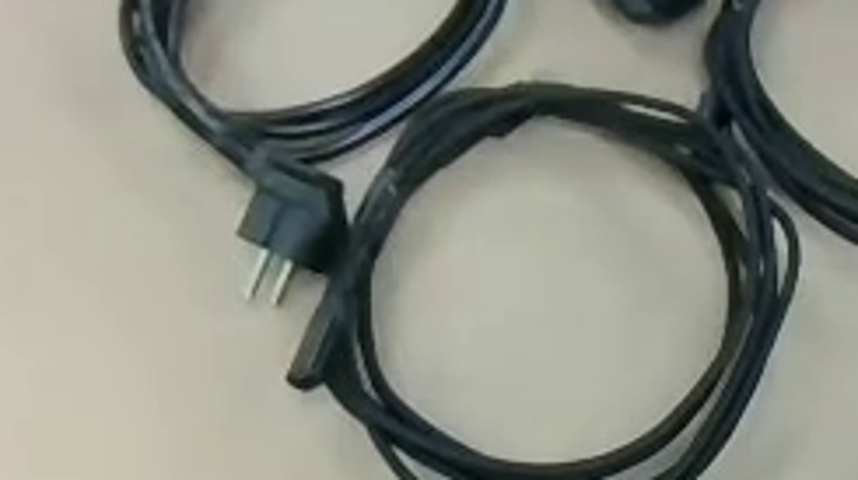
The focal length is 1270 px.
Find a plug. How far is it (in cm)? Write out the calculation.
Position in the image: (295, 222)
Edge pixels: (239, 223), (343, 237)
Apparent span = √((343 - 239)² + (237 - 223)²) = 105 px
Real span ≈ 3.9 cm
Distance = focal length × real span / apparent span = 1270 × 3.9 / 105 = 47.2 cm
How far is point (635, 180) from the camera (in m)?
0.468
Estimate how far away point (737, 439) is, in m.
0.422
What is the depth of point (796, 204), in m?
0.455
